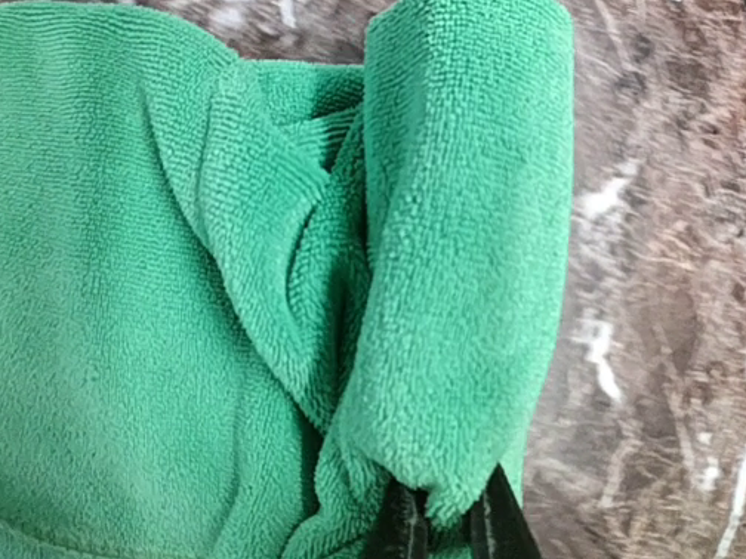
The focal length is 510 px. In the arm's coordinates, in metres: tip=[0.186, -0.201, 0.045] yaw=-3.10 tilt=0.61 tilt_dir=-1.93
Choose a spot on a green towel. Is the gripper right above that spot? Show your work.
Green towel: pixel (270, 283)
Spot straight below the gripper: (449, 483)
Error right in the image ≈ -0.034 m
Error up in the image ≈ 0.041 m
Image right, in the arm's axes = (cos(yaw), sin(yaw)) = (cos(-3.10), sin(-3.10)) = (-0.999, -0.042)
Image up, in the arm's axes = (-sin(yaw), cos(yaw)) = (0.042, -0.999)
Move = error right · image right + error up · image up = -0.034 · (-0.999, -0.042) + 0.041 · (0.042, -0.999) = (0.036, -0.040) m
Target = tip + move = (0.186, -0.201) + (0.036, -0.040) = (0.222, -0.241) m
Length of the move = √(0.036² + (-0.040)²) = 0.054 m
Lined up (within 0.02 m)? 0.054 ≥ 0.02, so no
